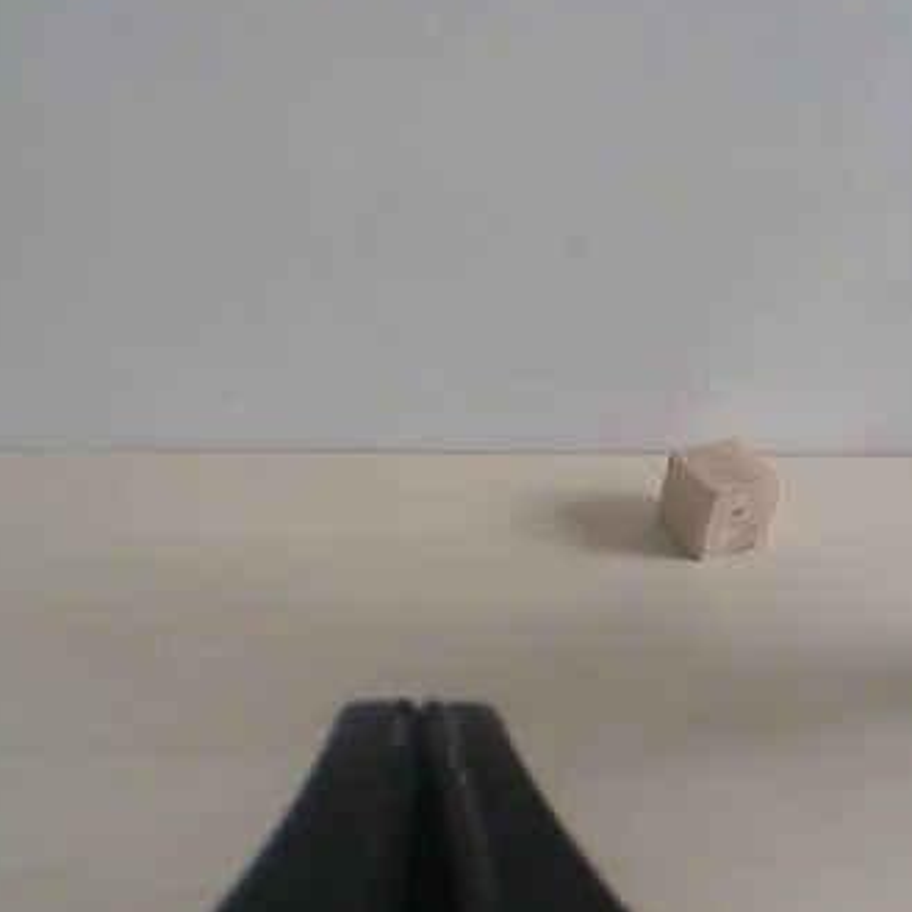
<question>Is the small wood cube near <719, 489> thinner than 3.7 inches across? Answer yes or no.</question>
<answer>Yes</answer>
<question>Must the small wood cube near <719, 489> go left or right to be in the horizontal centre of the picture?</question>
<answer>Left</answer>
